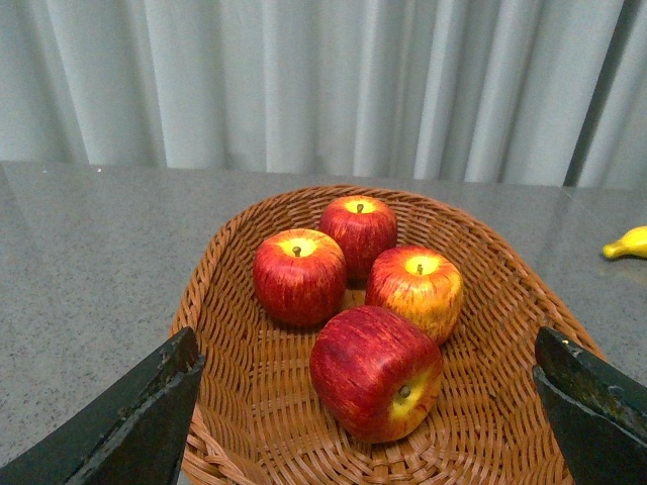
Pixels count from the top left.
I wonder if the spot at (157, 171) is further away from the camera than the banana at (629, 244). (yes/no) yes
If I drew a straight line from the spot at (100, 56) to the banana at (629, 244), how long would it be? 73.6 centimeters
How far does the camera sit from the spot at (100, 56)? 59.1 centimeters
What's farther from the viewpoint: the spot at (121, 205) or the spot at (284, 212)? the spot at (121, 205)
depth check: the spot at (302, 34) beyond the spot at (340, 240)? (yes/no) yes
